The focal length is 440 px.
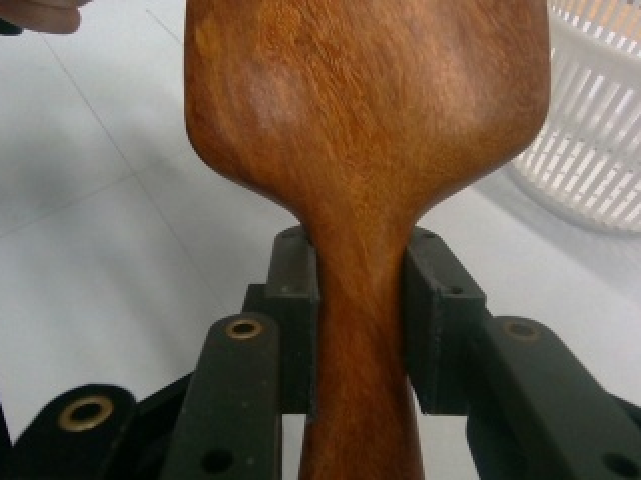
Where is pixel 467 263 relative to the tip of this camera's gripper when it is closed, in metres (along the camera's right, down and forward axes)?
(0.074, 0.006, 0.127)

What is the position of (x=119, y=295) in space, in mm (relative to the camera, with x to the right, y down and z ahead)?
(-107, 29, 230)

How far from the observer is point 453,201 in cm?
26.7

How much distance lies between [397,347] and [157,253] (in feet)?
0.65

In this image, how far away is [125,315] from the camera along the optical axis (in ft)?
0.73

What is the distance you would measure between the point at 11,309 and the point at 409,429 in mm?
230

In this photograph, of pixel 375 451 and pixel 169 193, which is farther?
pixel 169 193

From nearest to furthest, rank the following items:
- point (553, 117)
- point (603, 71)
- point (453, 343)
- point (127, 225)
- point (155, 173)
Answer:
point (453, 343) < point (603, 71) < point (553, 117) < point (127, 225) < point (155, 173)

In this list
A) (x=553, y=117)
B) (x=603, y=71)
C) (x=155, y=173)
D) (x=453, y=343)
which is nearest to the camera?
(x=453, y=343)

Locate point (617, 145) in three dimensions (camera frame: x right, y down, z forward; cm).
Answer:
(14.3, -4.6, 21.0)

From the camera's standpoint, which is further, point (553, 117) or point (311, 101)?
point (553, 117)

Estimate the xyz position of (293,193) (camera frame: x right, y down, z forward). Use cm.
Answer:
(-0.5, -0.9, 8.1)

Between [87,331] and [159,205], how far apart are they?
0.280 ft

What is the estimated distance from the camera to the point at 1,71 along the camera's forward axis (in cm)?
34.8

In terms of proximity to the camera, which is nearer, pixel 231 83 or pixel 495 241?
pixel 231 83

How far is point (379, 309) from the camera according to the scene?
0.08 meters

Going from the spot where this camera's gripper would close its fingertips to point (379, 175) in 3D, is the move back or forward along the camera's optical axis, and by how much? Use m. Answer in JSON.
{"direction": "back", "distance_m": 0.034}

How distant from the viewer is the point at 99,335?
0.22 meters

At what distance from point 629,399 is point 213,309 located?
20.0cm

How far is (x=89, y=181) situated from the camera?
279 millimetres

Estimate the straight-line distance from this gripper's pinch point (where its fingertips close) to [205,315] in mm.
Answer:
133

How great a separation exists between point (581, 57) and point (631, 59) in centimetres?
2.1

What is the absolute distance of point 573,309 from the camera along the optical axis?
8.78 inches

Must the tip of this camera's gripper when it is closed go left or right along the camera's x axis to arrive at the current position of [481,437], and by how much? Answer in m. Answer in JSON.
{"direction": "right", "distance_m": 0.018}

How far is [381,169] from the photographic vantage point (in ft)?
0.26

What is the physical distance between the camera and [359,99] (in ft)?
0.26
